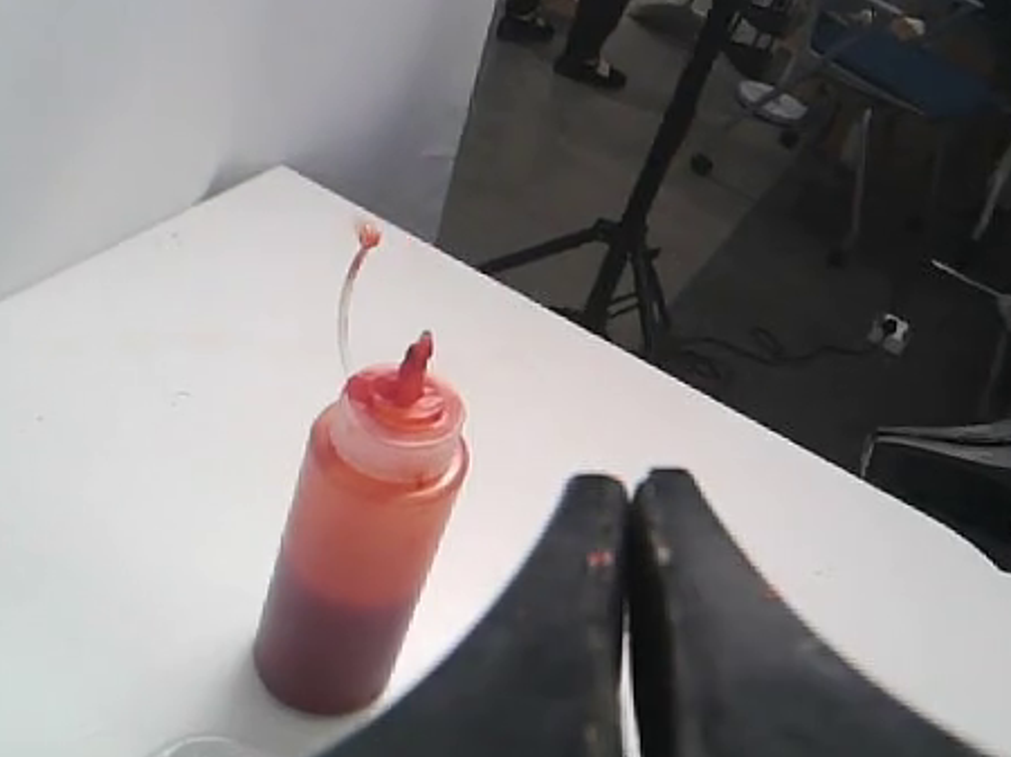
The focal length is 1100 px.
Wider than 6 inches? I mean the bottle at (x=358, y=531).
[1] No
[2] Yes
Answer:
1
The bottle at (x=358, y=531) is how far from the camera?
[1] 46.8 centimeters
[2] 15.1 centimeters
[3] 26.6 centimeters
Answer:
1
